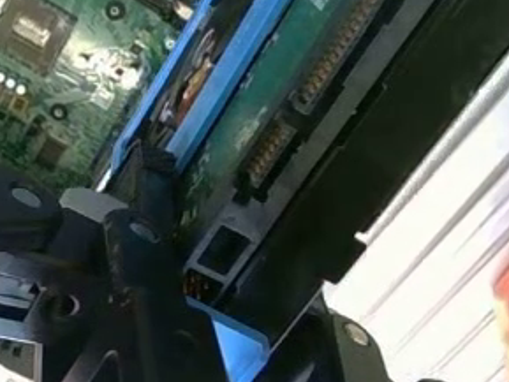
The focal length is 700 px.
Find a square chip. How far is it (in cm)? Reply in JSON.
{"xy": [34, 29], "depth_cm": 42.4}
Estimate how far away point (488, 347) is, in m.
0.548
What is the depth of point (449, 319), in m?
0.537
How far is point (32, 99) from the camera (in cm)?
45.1
